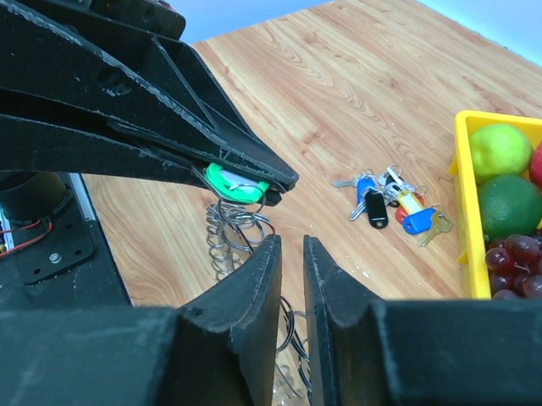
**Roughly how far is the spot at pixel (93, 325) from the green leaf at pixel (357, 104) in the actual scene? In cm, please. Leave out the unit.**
No green leaf in view

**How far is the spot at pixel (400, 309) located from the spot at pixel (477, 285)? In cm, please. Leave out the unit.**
30.3

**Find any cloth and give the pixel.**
Can't see any cloth

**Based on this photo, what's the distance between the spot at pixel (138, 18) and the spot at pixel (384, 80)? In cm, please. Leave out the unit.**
50.6

